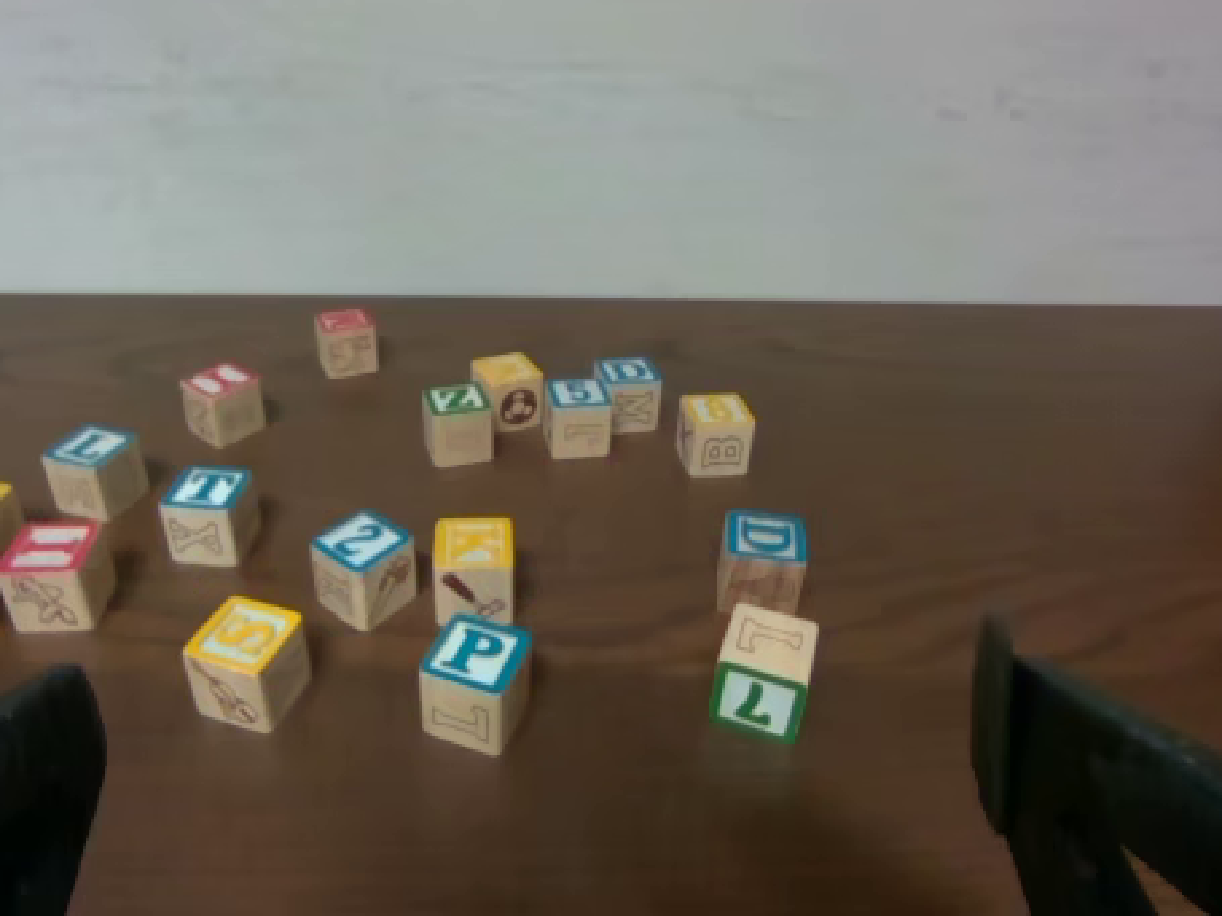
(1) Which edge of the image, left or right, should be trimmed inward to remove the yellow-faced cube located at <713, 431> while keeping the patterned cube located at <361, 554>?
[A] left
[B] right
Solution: [B] right
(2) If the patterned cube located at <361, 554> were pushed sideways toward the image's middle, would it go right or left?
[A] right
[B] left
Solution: [A] right
